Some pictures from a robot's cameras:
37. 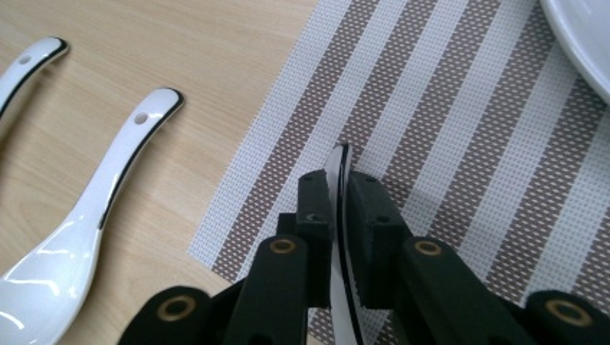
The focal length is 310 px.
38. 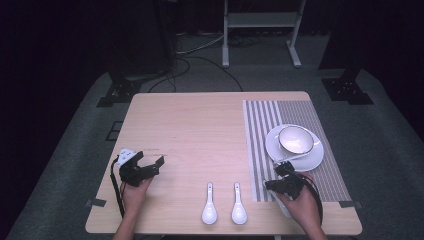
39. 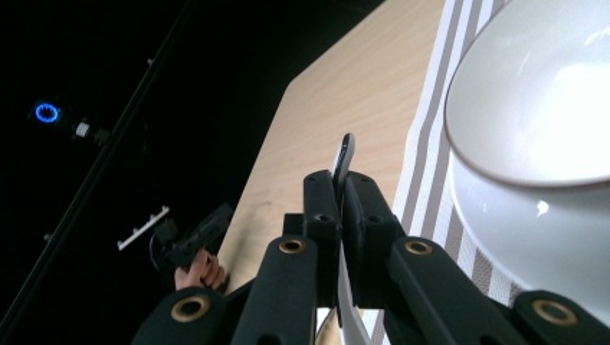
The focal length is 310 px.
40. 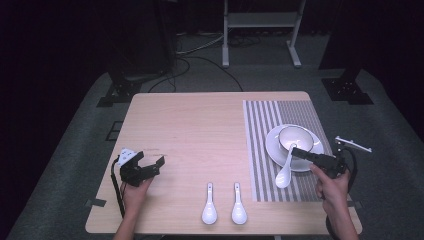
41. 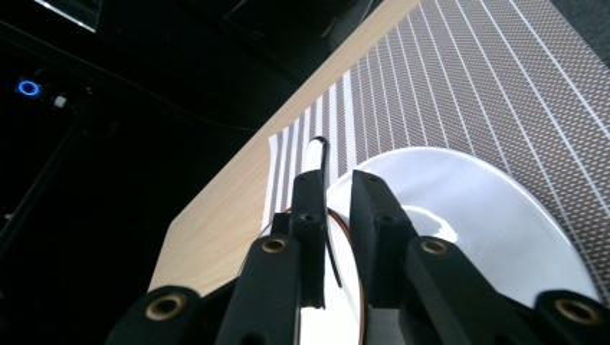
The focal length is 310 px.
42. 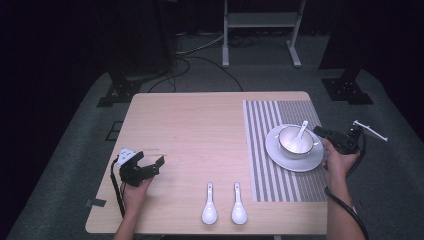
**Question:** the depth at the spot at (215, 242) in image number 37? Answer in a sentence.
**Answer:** It's 5.1 inches away.

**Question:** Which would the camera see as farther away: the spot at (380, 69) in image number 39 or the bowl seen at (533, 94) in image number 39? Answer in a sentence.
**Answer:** I think the spot at (380, 69) in image number 39.

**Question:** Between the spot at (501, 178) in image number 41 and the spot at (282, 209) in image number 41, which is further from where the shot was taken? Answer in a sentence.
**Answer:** The spot at (282, 209) in image number 41 is further away.

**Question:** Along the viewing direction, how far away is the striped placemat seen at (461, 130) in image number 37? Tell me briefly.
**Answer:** 4.5 inches or so.

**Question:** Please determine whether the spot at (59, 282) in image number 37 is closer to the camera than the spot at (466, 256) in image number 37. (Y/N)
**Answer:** N.

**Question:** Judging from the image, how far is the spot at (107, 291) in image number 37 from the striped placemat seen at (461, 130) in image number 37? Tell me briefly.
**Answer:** Around 6.4 inches.

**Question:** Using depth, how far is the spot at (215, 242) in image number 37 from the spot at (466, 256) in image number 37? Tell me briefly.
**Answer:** Roughly 3.8 inches in a straight line.

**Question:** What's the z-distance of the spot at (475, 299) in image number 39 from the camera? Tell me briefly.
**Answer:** Close to 2.1 inches.

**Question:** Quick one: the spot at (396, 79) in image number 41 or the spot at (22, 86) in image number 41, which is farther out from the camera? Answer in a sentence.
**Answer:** I think the spot at (22, 86) in image number 41.

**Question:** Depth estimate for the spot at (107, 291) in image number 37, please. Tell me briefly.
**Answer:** Maybe 5.4 inches.

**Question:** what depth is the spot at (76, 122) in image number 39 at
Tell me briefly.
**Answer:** Around 41.1 inches.

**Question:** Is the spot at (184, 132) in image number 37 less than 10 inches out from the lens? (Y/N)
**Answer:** Y.

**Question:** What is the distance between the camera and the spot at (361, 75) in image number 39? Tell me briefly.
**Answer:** 17.5 inches or so.

